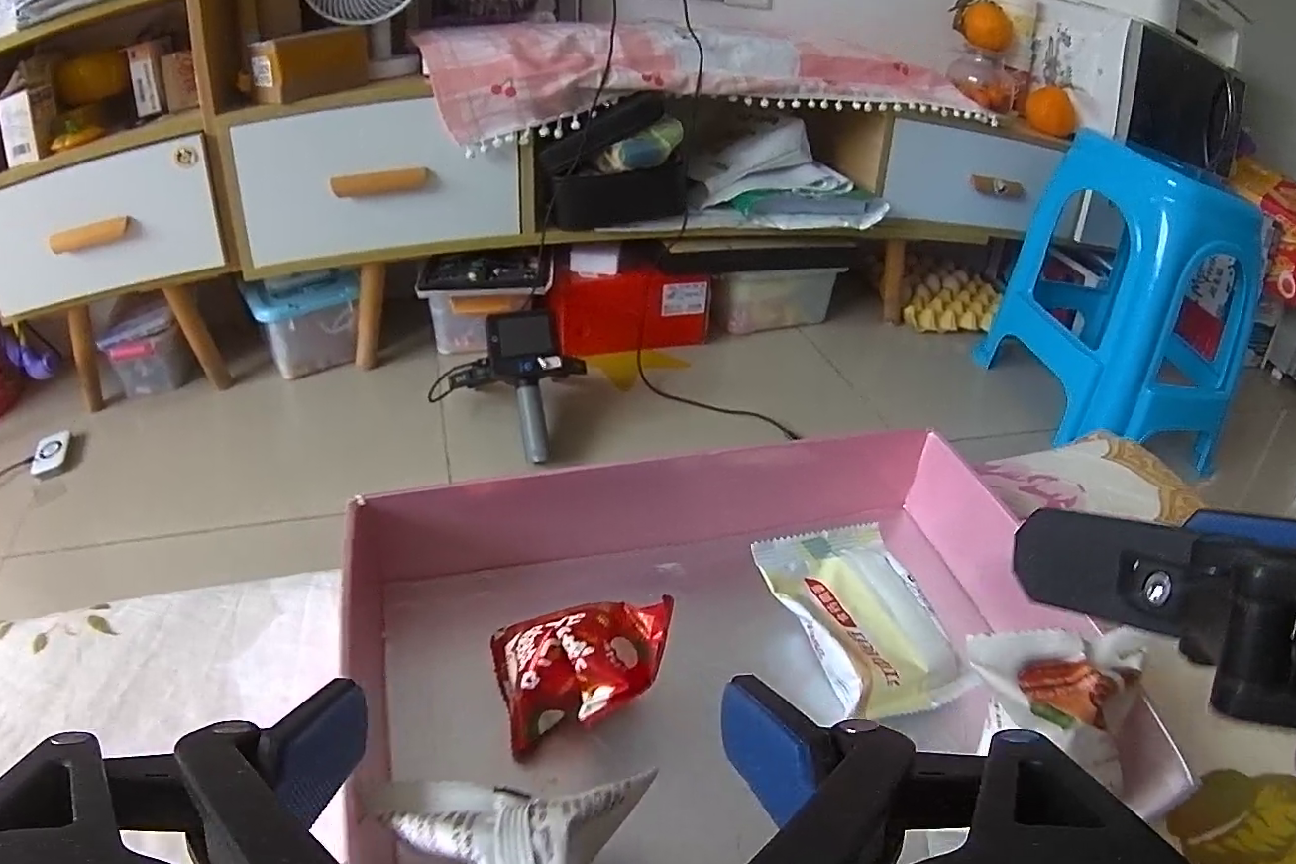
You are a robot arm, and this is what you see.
1. How long is the red snack packet from one end to the other?
5.4 cm
2. Determine the physical width of the red snack packet.
3.5 cm
3. distance from camera to the red snack packet?
21.9 cm
